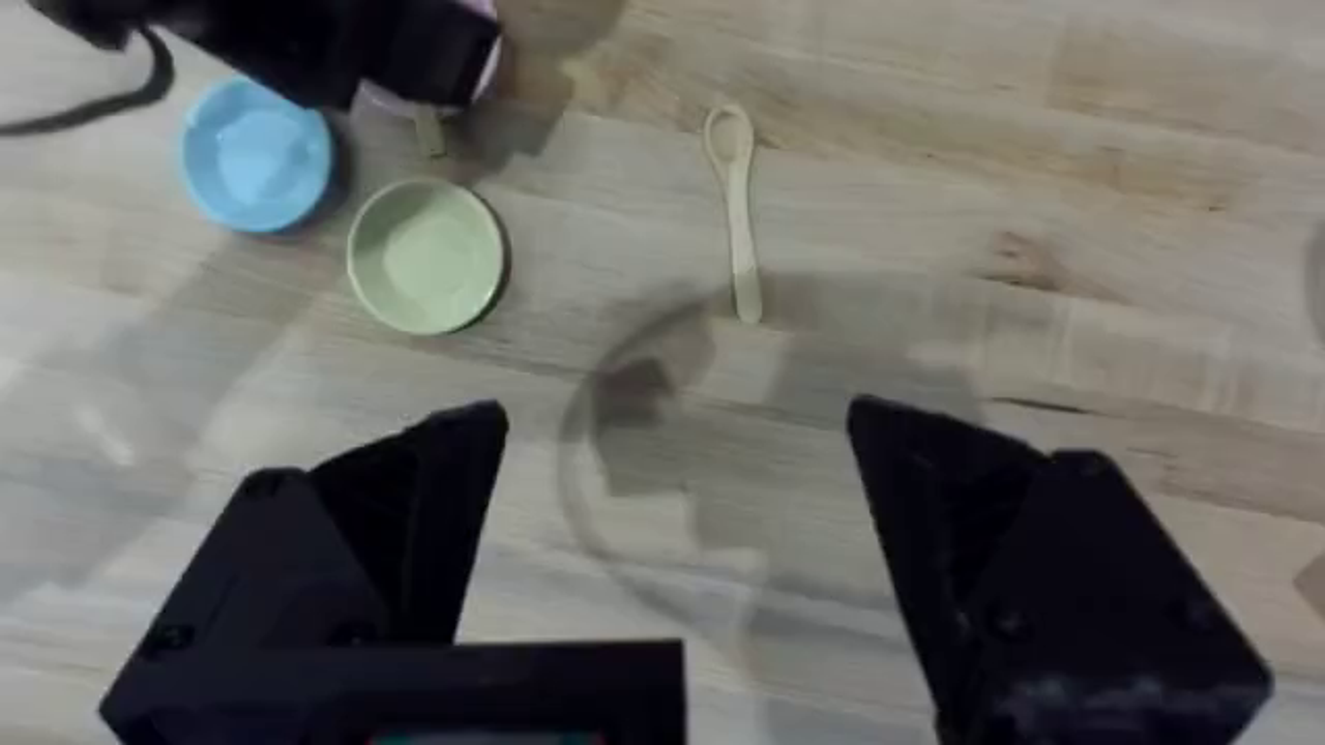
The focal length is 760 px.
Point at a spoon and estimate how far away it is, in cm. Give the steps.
Location: (729, 127)
Edge pixels: (728, 106), (736, 309)
Size in the image = √((736 − 728)² + (309 − 106)²) = 203 px
Actual size ≈ 10.2 cm
Distance from the camera = focal length × actual size / size in the image = 760 × 10.2 / 203 = 38.2 cm
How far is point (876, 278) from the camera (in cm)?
38.8
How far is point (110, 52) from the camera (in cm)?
39.1
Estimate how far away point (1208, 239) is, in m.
0.382
